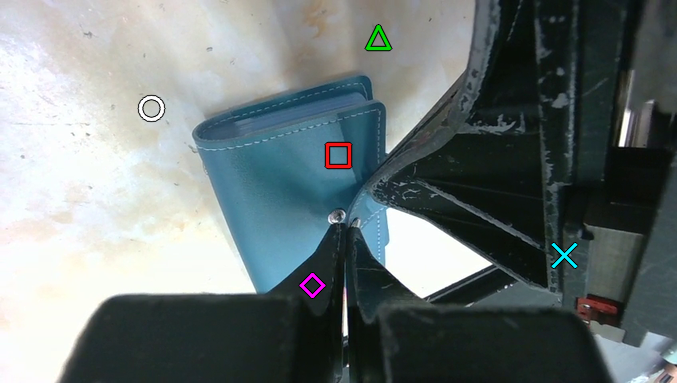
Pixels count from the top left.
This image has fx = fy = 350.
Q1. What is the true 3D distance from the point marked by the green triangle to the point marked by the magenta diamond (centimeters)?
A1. ~10.4 centimetres

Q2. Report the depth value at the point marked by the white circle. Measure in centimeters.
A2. ~12.7 centimetres

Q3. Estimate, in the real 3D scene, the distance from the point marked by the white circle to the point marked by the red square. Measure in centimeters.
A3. ~7.2 centimetres

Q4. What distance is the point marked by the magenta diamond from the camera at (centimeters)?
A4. ~8.4 centimetres

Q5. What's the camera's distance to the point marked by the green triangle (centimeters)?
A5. ~14.0 centimetres

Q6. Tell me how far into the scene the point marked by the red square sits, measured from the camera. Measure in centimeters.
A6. ~12.6 centimetres

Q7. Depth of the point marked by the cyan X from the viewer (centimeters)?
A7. ~7.2 centimetres

